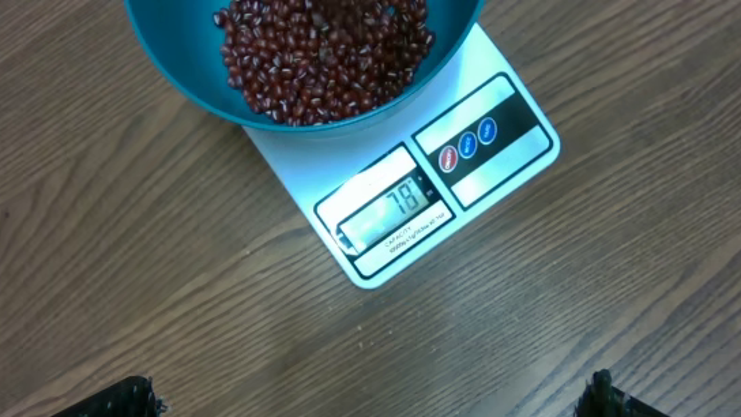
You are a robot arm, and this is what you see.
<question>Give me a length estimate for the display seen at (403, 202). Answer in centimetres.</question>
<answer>about 5.2 centimeters</answer>
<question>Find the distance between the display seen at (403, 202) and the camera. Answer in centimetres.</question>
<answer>about 26.7 centimeters</answer>
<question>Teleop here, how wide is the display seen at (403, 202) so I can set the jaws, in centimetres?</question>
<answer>about 2.0 centimeters</answer>
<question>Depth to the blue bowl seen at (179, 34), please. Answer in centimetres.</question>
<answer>about 22.6 centimeters</answer>
